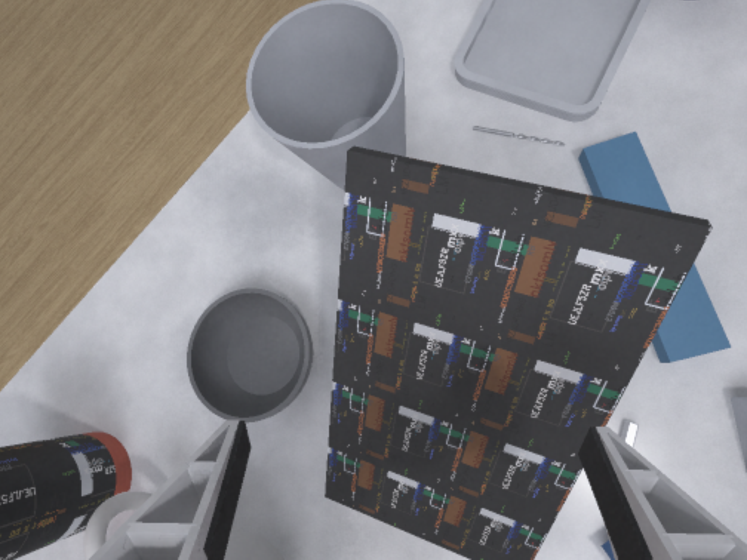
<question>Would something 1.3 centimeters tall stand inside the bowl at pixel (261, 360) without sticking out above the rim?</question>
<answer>yes</answer>
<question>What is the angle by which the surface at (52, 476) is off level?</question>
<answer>90°</answer>
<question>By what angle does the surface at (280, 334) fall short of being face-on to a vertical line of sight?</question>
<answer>0°</answer>
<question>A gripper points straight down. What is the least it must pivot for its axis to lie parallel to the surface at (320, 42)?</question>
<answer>8°</answer>
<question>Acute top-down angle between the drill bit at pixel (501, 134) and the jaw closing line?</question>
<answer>17°</answer>
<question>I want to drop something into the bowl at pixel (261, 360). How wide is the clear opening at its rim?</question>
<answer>7.7 centimeters</answer>
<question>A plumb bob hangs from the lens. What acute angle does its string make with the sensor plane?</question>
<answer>74°</answer>
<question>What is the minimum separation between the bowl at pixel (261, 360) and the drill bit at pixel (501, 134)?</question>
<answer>16.8 centimeters</answer>
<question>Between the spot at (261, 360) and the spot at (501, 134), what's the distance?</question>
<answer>22.0 centimeters</answer>
